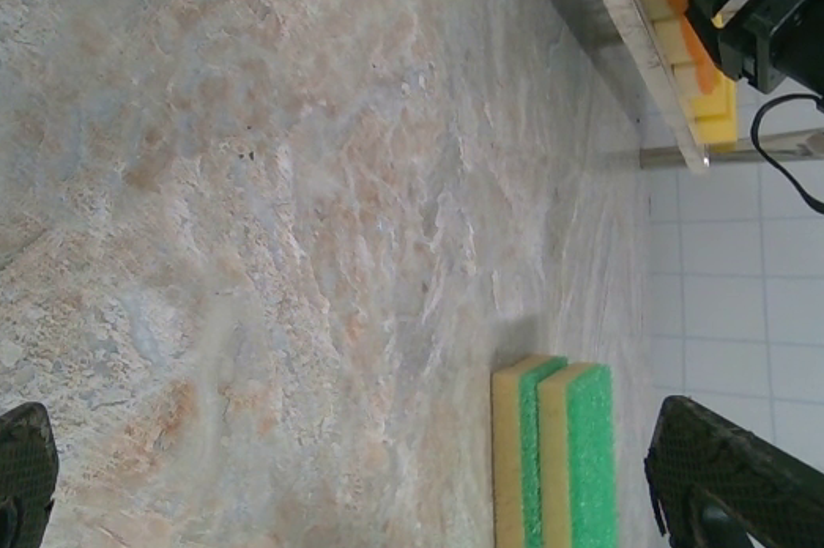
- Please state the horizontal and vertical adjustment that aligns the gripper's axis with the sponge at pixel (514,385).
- right: 3.3 inches, down: 5.6 inches
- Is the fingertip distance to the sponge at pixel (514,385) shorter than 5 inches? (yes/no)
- no
